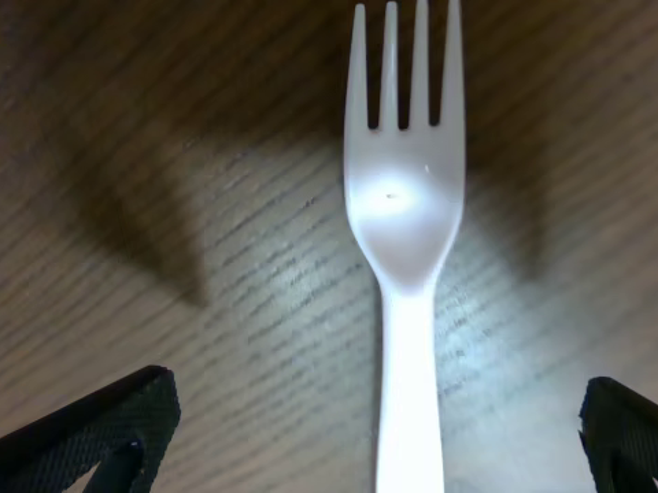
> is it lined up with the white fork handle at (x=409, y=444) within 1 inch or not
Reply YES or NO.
NO.
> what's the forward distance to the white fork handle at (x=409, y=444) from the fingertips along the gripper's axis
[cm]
2.1
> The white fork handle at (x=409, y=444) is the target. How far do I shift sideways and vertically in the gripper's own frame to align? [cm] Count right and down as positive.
1.0, 3.5
